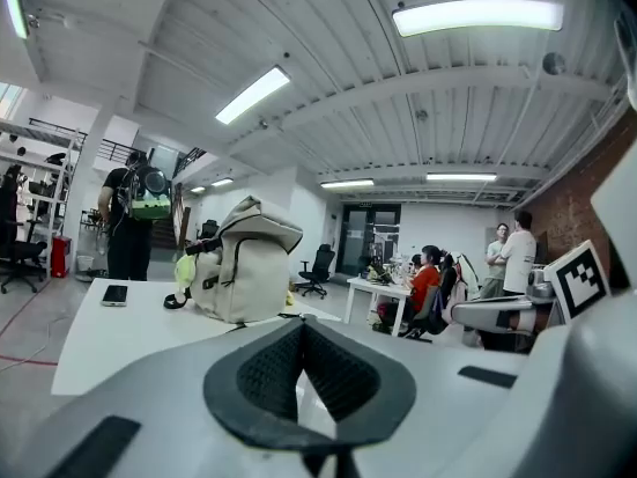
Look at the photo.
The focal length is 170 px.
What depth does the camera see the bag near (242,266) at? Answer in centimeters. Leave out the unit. 49.2
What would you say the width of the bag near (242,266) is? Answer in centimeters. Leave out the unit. 40.2
